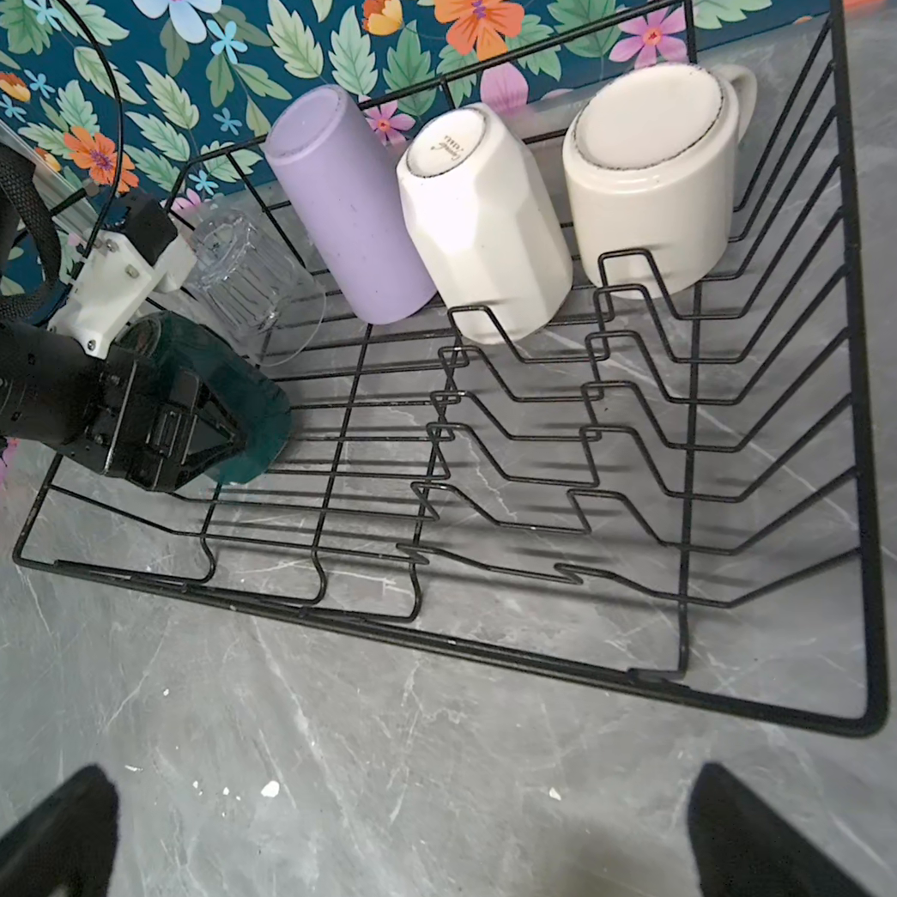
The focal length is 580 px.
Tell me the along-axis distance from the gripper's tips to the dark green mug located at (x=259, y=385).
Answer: That'd be 329 mm.
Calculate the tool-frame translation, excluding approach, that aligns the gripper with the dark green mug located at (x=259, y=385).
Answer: It's 91 mm to the left and 46 mm down in the gripper's frame.
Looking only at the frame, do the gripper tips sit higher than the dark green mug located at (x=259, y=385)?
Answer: No.
